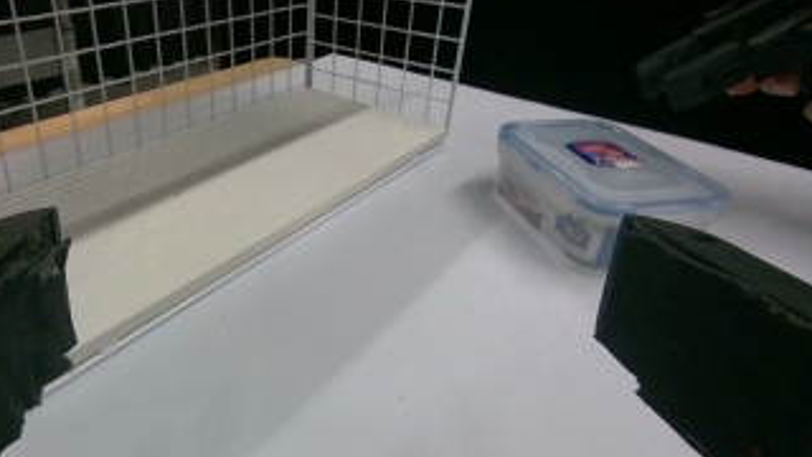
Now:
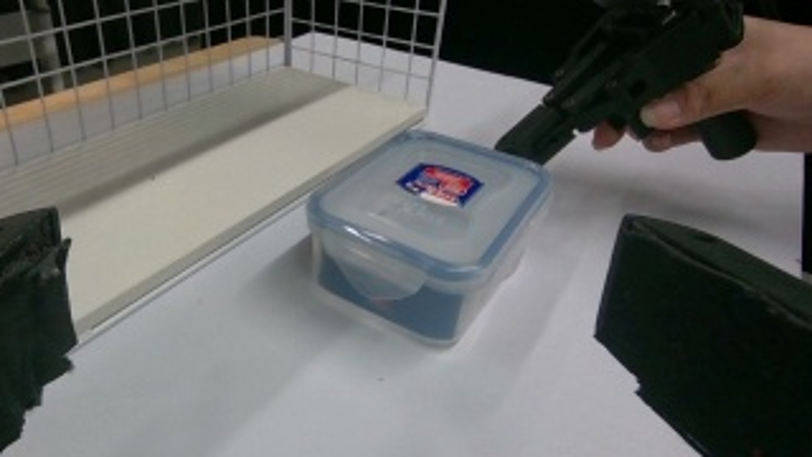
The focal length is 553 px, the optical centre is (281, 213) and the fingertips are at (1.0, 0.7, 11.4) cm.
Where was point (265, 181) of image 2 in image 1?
[287, 200]
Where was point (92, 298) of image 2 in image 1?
[119, 311]
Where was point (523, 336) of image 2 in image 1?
[545, 353]
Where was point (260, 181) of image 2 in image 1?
[282, 200]
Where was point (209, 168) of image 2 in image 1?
[232, 186]
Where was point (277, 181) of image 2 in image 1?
[298, 200]
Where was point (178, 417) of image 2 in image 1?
[200, 429]
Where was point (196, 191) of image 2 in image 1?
[220, 208]
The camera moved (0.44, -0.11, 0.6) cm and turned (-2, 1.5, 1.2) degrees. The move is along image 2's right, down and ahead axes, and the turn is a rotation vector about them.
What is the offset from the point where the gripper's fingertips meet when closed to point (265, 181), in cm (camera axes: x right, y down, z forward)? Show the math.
Same point in image 1: (287, 200)
Lens distortion: small
With the camera's turn undone = (287, 200) rotated by (2, -1.5, -1.2) degrees = (272, 181)
Parallax in x = 272 − 265 = 7 px, too small to triangulate
Depth by eye ≈ 35.5 cm
Right of the camera = (x − centre x) × depth / focal length = (265 − 281) × 35.5 / 553 = -1.0 cm
Down from the camera = (y − centre y) × depth / focal length = (181 − 213) × 35.5 / 553 = -2.1 cm
From the fingertips = (right, down, depth) − fingertips = (-1.0, -2.1, 35.5) − (1.0, 0.7, 11.4) = (-2.0, -2.8, 24.1) cm
Would the fingertips close on that exact spot? no
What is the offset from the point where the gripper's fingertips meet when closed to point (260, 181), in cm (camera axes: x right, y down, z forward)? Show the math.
Same point in image 1: (282, 200)
Lens distortion: small
With the camera's turn undone = (282, 200) rotated by (2, -1.5, -1.2) degrees = (267, 181)
Parallax in x = 267 − 260 = 7 px, too small to triangulate
Depth by eye ≈ 35.5 cm
Right of the camera = (x − centre x) × depth / focal length = (260 − 281) × 35.5 / 553 = -1.3 cm
Down from the camera = (y − centre y) × depth / focal length = (181 − 213) × 35.5 / 553 = -2.1 cm
From the fingertips = (right, down, depth) − fingertips = (-1.3, -2.1, 35.5) − (1.0, 0.7, 11.4) = (-2.3, -2.8, 24.1) cm
Would the fingertips close on that exact spot? no
